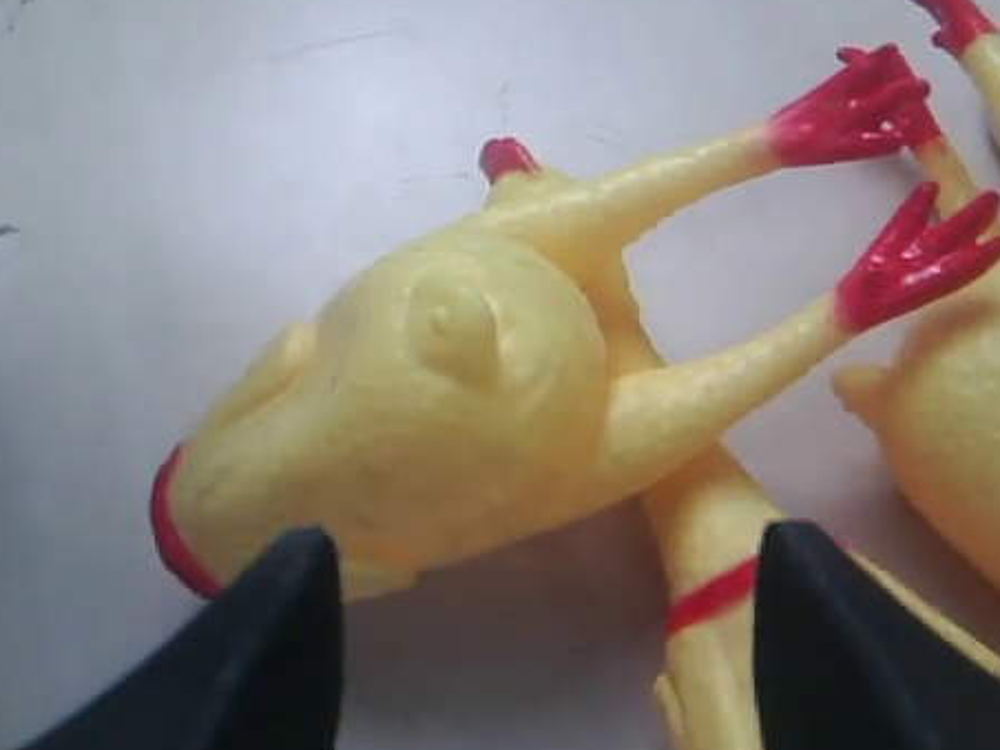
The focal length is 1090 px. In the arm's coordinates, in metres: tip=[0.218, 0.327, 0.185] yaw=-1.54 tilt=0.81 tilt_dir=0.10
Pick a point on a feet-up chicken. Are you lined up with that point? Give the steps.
Feet-up chicken: at (711, 514)
Spot straight below the gripper: (579, 748)
Gap right in the image ≈ 0.036 m
Gap up in the image ≈ 0.055 m
Image right, in the arm's axes = (cos(yaw), sin(yaw)) = (cos(-1.54), sin(-1.54)) = (0.031, -1.000)
Image up, in the arm's axes = (-sin(yaw), cos(yaw)) = (1.000, 0.031)
Move = gap right × image right + gap up × image up = 0.036 × (0.031, -1.000) + 0.055 × (1.000, 0.031) = (0.056, -0.034) m
Target = tip + move = (0.218, 0.327) + (0.056, -0.034) = (0.274, 0.293) m
Length of the move = √(0.056² + (-0.034)²) = 0.066 m
Lined up (within 0.02 m)? 0.066 ≥ 0.02, so no
